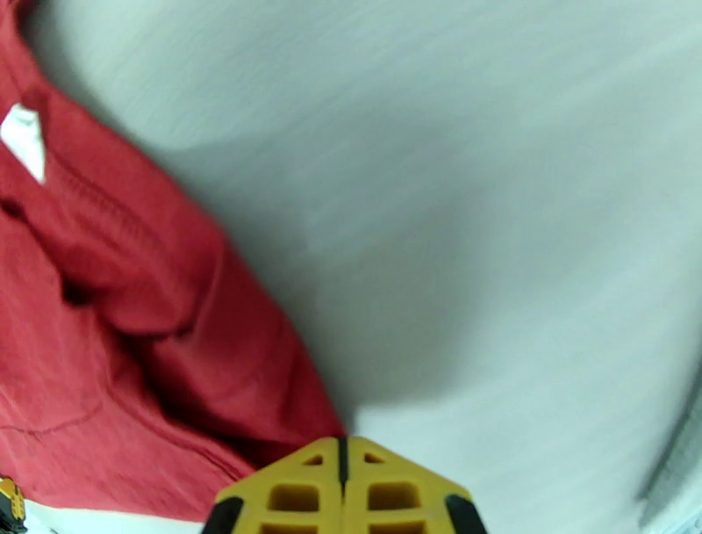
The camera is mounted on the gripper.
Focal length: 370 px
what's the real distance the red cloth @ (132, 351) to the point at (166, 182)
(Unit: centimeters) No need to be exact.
roughly 5 cm
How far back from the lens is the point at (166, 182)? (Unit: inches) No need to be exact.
3 in from the camera.
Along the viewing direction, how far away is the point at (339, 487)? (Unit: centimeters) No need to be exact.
Looks like 7 cm.
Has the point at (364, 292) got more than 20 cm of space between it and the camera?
no
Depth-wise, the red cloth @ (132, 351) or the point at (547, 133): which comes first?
The point at (547, 133) is the nearer one.
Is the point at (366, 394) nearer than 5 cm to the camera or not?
no
